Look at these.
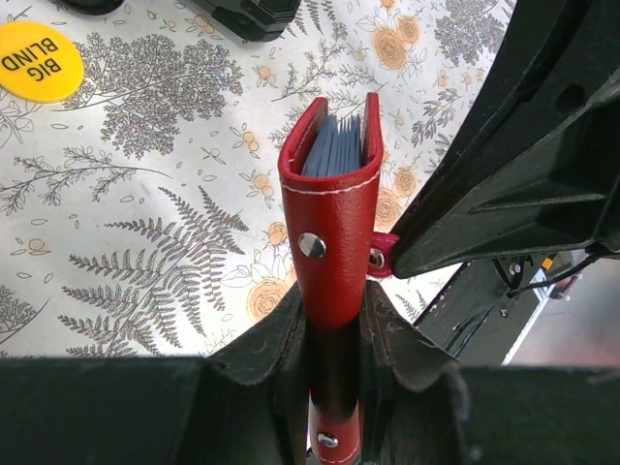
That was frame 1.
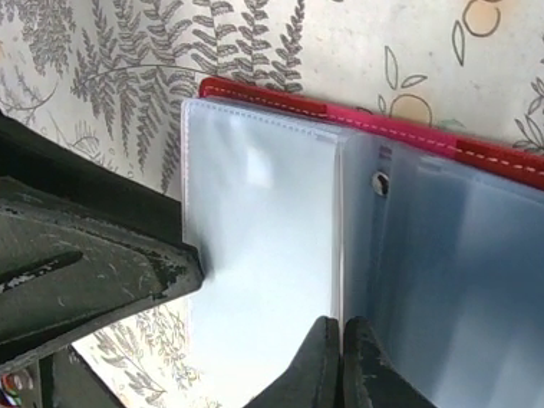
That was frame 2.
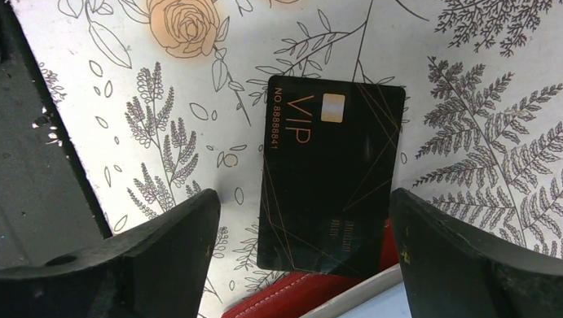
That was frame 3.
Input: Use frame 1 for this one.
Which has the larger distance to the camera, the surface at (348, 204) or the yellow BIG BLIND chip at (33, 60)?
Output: My answer is the yellow BIG BLIND chip at (33, 60).
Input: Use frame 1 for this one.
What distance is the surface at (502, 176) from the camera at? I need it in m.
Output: About 0.134 m.
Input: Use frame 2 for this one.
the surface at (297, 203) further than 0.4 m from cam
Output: Nope
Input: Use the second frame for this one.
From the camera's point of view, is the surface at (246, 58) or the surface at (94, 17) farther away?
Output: The surface at (94, 17) is further away.
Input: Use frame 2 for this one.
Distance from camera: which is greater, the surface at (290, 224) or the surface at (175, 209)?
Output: Farther: the surface at (175, 209)
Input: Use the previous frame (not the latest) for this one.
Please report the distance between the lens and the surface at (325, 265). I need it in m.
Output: Roughly 0.164 m from the viewpoint.
